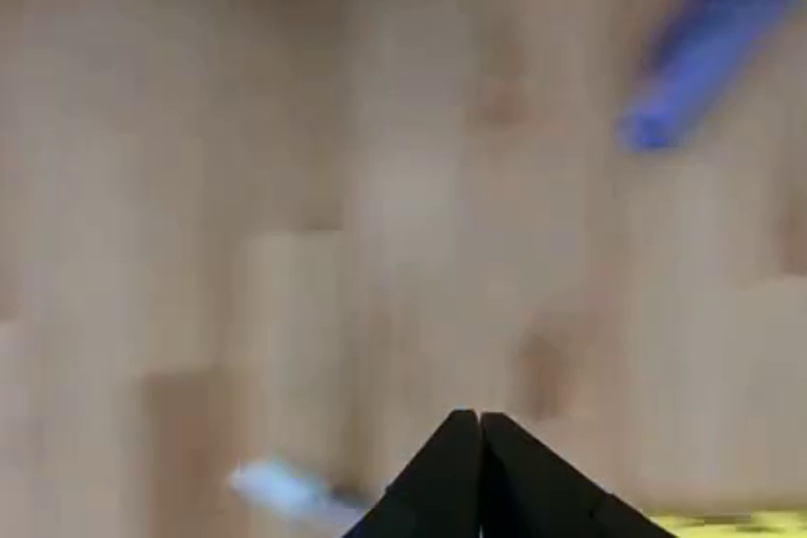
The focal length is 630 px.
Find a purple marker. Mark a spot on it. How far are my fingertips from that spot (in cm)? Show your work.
Where the fingertips would meet: pixel (488, 447), depth ≈ 11.0 cm
Purple marker: pixel (732, 12), depth ≈ 23.4 cm
Ahead = object depth − fingertip depth = 23.4 − 11.0 = 12.4 cm
Right of the fingertips ≈ 10.4 cm
Down from the fingertips ≈ -14.2 cm
Distance = √(ahead² + right² + down²) = √(12.4² + 10.4² + (-14.2)²) = 21.5 cm
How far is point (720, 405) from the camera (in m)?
0.246
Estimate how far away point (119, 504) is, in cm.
22.8
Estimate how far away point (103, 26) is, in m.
0.229
